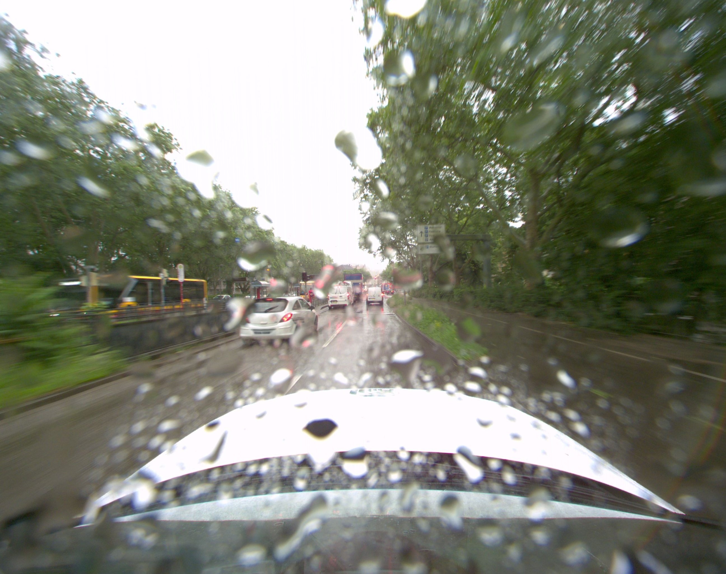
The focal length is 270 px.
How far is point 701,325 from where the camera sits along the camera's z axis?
5.89 m

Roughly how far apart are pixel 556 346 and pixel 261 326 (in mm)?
7608

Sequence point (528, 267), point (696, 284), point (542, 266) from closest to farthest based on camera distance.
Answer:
point (696, 284) → point (542, 266) → point (528, 267)

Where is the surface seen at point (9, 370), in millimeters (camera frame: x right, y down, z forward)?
(-6119, 1435, 4630)

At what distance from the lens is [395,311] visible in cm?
1928

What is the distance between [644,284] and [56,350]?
1322cm

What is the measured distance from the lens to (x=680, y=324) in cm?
679

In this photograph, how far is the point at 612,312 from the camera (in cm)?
799

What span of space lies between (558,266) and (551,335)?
318cm

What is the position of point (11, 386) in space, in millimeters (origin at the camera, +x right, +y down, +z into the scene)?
(-5484, 1525, 4174)

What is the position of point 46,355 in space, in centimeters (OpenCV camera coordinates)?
(-603, 130, 509)

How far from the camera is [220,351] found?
7785 millimetres

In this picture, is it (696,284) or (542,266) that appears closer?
(696,284)

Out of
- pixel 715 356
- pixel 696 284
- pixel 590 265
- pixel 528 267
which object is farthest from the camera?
pixel 528 267

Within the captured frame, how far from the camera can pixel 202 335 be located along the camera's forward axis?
26.8 feet

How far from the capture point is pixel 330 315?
23.0m

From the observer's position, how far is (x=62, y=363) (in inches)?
204

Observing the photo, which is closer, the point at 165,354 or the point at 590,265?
the point at 165,354

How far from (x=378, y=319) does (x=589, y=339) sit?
20.5 m

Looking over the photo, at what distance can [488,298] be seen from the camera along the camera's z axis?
15.8 meters

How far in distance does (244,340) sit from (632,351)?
9.27 m

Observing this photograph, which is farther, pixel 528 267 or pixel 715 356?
pixel 528 267

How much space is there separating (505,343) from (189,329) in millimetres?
8520
